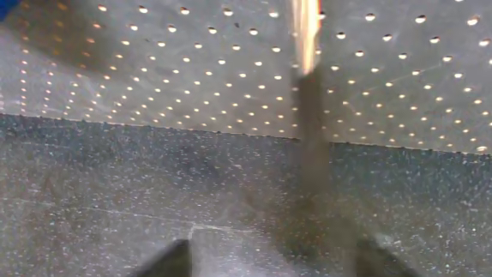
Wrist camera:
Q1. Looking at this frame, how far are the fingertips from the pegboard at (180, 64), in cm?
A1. 15.8 cm

